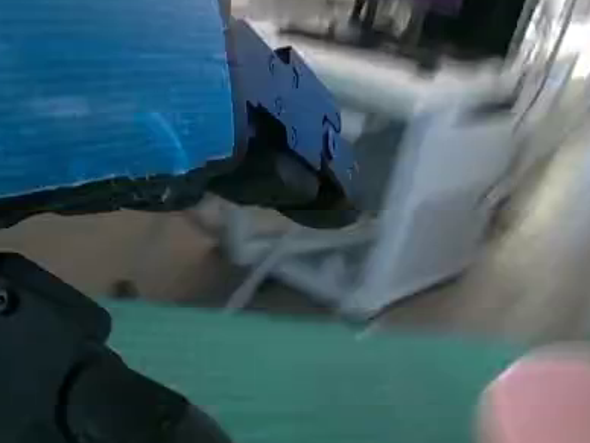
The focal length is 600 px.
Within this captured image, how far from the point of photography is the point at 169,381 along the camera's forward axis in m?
0.401

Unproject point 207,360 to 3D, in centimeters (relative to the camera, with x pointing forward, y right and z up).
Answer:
(43.2, -6.5, -10.2)

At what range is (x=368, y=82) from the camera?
1388 mm

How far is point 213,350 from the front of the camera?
1.461ft

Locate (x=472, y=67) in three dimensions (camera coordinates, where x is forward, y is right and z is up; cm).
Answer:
(164.7, 46.3, 40.2)

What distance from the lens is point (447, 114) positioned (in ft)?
4.982

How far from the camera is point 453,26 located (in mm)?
1774

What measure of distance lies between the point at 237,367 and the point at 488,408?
0.651ft

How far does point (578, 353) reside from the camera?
35.3 cm

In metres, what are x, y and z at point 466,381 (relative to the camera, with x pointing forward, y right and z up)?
(0.478, 0.135, -0.127)

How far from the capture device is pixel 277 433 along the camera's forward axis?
37.9 centimetres

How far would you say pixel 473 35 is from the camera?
176.4 centimetres

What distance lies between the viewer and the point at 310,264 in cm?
149.5
